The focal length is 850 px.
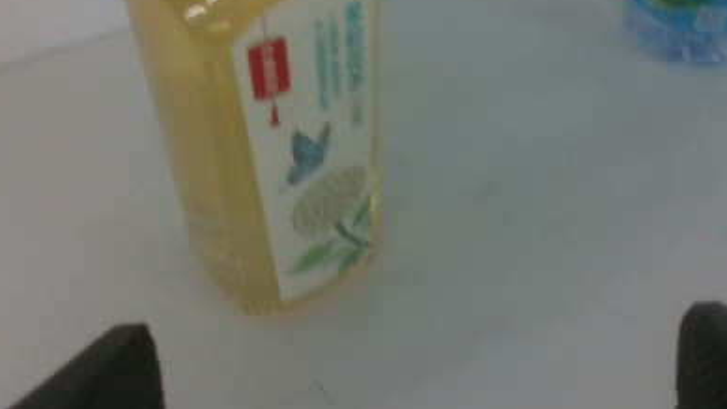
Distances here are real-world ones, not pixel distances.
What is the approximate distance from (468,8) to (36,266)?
24.9 centimetres

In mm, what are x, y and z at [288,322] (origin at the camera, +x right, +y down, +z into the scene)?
(-27, 42, 306)

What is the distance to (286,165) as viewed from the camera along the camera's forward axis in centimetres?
25.7

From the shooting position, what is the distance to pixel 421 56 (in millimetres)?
415

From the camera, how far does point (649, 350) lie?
0.29 m

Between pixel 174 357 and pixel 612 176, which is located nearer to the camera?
pixel 174 357

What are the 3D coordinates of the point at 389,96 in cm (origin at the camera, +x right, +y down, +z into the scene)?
(1.2, -5.1, 39.6)

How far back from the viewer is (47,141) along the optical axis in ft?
1.23

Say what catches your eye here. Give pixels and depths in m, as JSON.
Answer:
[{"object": "tea bottle", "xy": [258, 103], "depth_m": 0.235}]

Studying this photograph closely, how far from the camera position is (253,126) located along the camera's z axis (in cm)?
24.1

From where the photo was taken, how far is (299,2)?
0.713ft

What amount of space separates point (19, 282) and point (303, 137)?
13.8 cm

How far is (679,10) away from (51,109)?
0.29 metres

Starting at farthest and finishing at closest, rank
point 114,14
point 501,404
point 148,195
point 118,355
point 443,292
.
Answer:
1. point 114,14
2. point 148,195
3. point 443,292
4. point 501,404
5. point 118,355

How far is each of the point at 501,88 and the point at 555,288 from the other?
0.12 m

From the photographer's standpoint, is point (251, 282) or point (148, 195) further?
point (148, 195)

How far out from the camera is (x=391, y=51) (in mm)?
420

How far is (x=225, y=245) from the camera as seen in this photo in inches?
11.38
